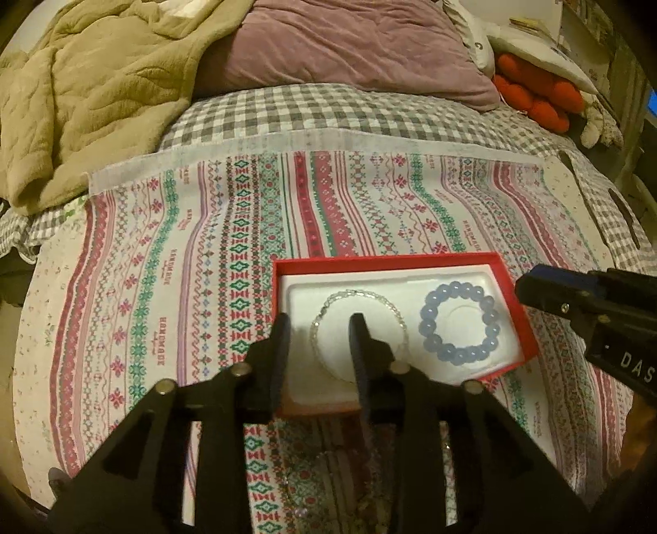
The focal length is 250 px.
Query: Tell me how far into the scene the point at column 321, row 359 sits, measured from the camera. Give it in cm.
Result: 13.9 cm.
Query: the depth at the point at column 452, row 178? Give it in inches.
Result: 12.1 in.
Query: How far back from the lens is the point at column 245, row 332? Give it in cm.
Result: 17.8 cm.
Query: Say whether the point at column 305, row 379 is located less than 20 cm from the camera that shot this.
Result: Yes.
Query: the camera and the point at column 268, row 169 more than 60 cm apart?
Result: No.
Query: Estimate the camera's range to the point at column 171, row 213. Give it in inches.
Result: 10.3 in.
